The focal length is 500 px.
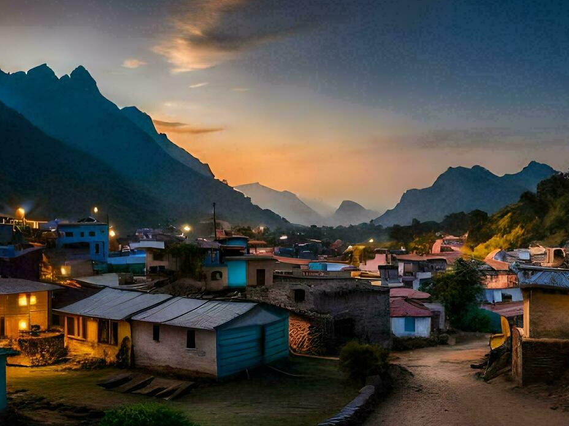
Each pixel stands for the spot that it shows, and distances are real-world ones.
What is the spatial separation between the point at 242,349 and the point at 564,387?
11433 mm

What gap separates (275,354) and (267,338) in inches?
40.9

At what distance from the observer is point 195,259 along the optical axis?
3625cm

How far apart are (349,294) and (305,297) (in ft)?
9.47

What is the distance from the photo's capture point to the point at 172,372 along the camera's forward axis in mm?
20115

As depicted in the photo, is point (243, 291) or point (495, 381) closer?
point (495, 381)

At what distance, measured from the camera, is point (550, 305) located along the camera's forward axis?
54.4 ft

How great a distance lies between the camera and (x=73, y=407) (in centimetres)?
1630

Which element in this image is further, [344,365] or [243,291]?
[243,291]

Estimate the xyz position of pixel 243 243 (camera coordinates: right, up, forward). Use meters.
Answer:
(-3.94, -3.03, 48.83)

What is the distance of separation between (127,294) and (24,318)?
6.36 meters

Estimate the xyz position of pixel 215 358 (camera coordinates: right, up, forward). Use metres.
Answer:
(-2.54, -5.44, 18.85)

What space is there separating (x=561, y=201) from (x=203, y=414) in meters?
70.2

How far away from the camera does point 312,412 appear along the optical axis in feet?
49.2

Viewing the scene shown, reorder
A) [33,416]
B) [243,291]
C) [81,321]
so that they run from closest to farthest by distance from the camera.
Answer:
[33,416]
[81,321]
[243,291]

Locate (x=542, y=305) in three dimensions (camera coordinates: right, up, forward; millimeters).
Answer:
(8945, -3223, 16680)

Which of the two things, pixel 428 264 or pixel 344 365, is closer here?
pixel 344 365

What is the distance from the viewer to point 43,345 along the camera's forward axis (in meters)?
24.3

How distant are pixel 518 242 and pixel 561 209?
811cm

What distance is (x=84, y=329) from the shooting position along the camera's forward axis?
24.3 meters

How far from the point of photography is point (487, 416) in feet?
45.9

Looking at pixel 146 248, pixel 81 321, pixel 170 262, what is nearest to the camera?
pixel 81 321

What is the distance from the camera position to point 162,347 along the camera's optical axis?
20609mm
